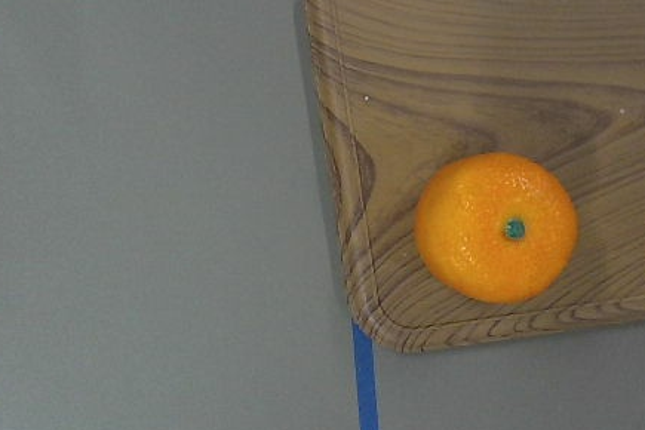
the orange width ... 71 mm
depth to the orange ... 308 mm
